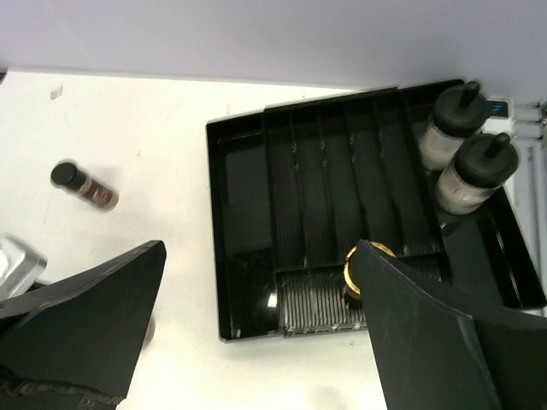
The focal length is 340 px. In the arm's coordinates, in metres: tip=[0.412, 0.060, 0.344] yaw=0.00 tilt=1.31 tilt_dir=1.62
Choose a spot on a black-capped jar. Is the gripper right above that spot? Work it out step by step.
Black-capped jar: pixel (460, 113)
Spot straight below the gripper: (309, 318)
Offset right in the image ≈ 0.192 m
Offset up in the image ≈ 0.221 m
Image right, in the arm's axes = (cos(yaw), sin(yaw)) = (cos(0.00), sin(0.00)) = (1.000, 0.000)
Image up, in the arm's axes = (-sin(yaw), cos(yaw)) = (0.000, 1.000)
Move = offset right × image right + offset up × image up = 0.192 × (1.000, 0.000) + 0.221 × (0.000, 1.000) = (0.192, 0.221) m
Goal = tip + move = (0.412, 0.060) + (0.192, 0.221) = (0.604, 0.281) m
Length of the move = √(0.192² + 0.221²) = 0.293 m
Lined up (within 0.02 m)? 0.293 ≥ 0.02, so no
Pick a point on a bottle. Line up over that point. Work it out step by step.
Bottle: pixel (67, 177)
Spot straight below the gripper: (309, 318)
Offset right in the image ≈ -0.325 m
Offset up in the image ≈ 0.181 m
Image right, in the arm's axes = (cos(yaw), sin(yaw)) = (cos(0.00), sin(0.00)) = (1.000, 0.000)
Image up, in the arm's axes = (-sin(yaw), cos(yaw)) = (0.000, 1.000)
Move = offset right × image right + offset up × image up = -0.325 × (1.000, 0.000) + 0.181 × (0.000, 1.000) = (-0.325, 0.181) m
Goal = tip + move = (0.412, 0.060) + (-0.325, 0.181) = (0.087, 0.241) m
Length of the move = √((-0.325)² + 0.181²) = 0.372 m
Lined up to begin with (within 0.02 m)? 0.372 ≥ 0.02, so no
